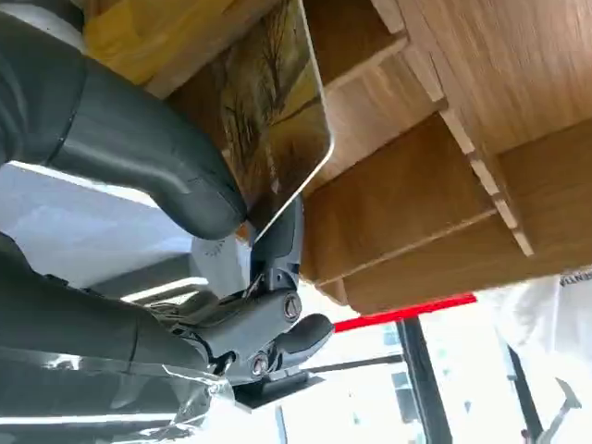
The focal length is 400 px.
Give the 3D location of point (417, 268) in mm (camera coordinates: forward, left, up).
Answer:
(201, -59, -23)

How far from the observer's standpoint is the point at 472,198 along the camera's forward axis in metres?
0.165

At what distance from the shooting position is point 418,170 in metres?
0.180

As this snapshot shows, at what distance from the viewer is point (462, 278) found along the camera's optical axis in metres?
0.190

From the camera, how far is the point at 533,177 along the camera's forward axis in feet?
0.610

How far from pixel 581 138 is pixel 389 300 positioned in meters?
0.109

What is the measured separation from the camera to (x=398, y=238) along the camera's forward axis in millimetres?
177

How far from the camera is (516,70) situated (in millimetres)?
156

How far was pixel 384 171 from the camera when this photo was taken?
189mm

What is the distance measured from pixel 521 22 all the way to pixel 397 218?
8.3 cm

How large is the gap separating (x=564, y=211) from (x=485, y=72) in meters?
0.070

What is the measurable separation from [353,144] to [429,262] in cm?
6.8

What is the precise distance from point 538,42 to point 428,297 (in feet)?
0.370

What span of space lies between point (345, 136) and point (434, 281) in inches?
3.18

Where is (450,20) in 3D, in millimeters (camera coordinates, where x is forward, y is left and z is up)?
(137, -51, 67)

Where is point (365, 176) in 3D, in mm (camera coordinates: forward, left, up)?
(194, -33, 22)

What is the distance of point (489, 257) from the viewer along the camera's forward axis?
0.612ft

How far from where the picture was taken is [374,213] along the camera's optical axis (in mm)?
186
